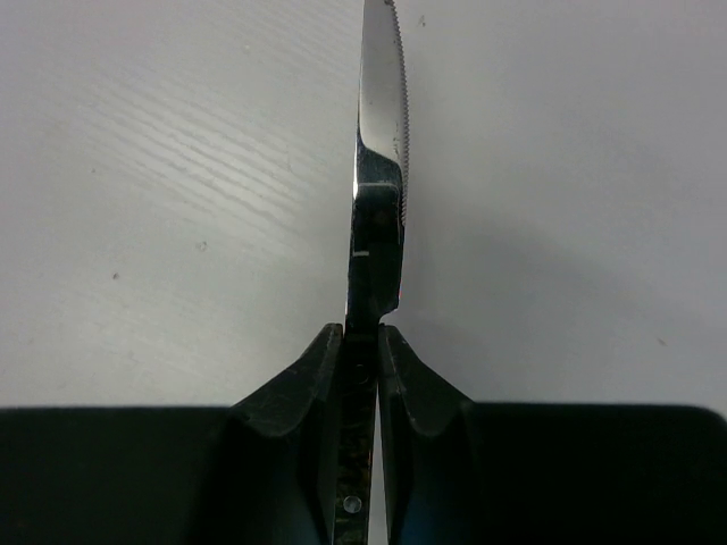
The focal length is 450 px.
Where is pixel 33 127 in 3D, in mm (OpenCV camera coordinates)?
(-136, -60, 184)

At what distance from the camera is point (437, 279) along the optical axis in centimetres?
20.1

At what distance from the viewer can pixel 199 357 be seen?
198 millimetres

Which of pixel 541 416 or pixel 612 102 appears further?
pixel 612 102

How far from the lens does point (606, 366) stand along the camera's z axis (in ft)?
0.691

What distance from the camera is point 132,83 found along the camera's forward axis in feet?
0.607

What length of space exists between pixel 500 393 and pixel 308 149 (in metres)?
0.141

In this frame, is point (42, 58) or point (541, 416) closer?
point (541, 416)

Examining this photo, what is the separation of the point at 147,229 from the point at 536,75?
0.600 ft

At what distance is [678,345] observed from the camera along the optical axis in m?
0.212

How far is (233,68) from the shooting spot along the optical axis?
18.7 centimetres

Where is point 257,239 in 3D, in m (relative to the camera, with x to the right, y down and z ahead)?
(-0.044, -0.014, 0.195)

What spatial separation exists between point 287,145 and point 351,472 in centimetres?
13.2

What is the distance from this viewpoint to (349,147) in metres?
0.193

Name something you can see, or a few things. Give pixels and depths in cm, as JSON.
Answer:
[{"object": "knife", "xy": [381, 169], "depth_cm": 12.2}]

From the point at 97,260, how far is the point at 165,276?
30 millimetres

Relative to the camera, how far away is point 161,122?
0.615 ft
